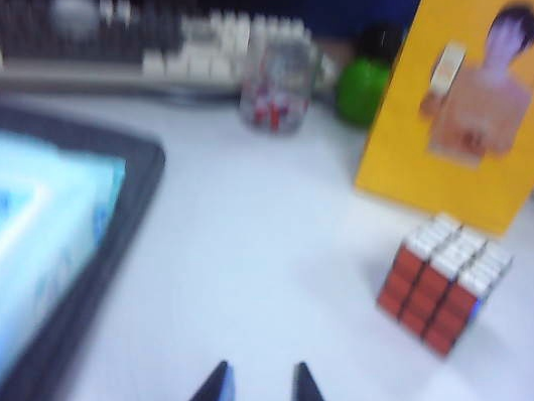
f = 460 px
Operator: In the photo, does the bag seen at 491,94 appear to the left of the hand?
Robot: No.
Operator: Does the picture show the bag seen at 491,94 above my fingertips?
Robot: Yes.
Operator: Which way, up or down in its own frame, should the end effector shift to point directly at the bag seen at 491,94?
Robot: down
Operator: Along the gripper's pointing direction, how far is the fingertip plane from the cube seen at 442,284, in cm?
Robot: 15
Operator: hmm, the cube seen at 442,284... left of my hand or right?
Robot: right
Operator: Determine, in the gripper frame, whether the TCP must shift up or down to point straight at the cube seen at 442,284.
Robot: down
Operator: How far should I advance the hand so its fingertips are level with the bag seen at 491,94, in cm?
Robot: 30
